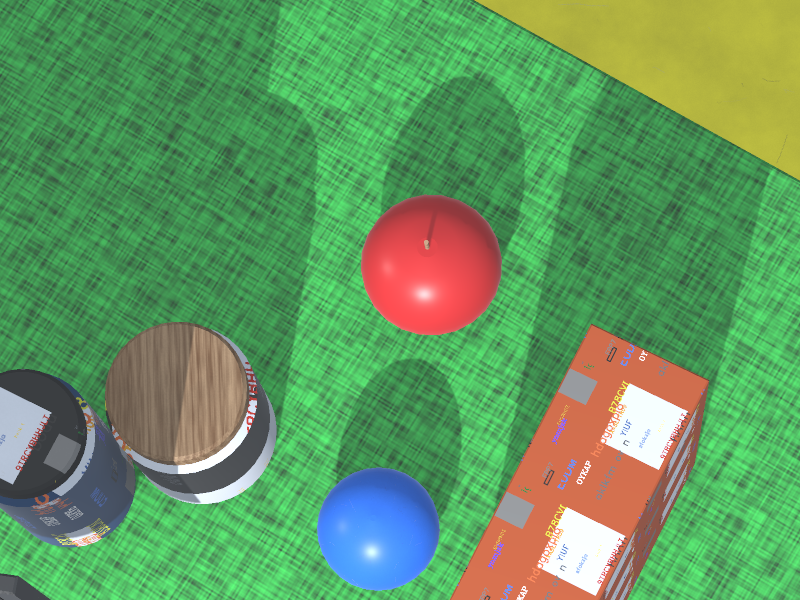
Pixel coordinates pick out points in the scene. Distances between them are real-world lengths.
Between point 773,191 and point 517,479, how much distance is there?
32.5 centimetres

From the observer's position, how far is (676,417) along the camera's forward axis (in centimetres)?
128.0

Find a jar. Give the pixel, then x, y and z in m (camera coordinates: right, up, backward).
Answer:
(190, 412), at (-0.110, -0.059, -1.397)

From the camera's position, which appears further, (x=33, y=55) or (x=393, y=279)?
(x=33, y=55)

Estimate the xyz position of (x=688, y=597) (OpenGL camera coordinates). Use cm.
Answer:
(15.8, -16.3, -146.7)

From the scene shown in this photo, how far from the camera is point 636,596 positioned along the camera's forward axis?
4.819ft

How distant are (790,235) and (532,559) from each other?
334 mm

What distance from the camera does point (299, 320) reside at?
4.996 feet

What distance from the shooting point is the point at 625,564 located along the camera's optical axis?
4.337 ft

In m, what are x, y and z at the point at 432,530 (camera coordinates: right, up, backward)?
(0.018, -0.124, -1.439)

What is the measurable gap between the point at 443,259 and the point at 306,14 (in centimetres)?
20.4

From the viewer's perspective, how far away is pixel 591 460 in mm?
1278

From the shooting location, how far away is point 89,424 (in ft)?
4.522

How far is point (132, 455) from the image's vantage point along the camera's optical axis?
1.412m

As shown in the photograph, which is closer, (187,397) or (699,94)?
(187,397)

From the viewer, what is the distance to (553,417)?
128.5 centimetres

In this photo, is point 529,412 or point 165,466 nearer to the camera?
point 165,466

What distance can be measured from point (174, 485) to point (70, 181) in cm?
21.3
